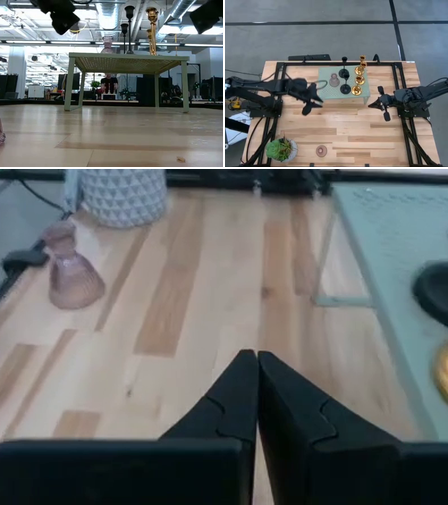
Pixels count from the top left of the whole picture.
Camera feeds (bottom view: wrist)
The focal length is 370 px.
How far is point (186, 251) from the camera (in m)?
0.54
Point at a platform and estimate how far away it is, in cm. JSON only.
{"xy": [381, 264], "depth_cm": 26.0}
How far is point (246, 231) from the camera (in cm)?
57.9
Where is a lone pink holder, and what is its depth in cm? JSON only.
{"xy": [68, 274], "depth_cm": 43.2}
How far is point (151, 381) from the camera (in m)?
0.37
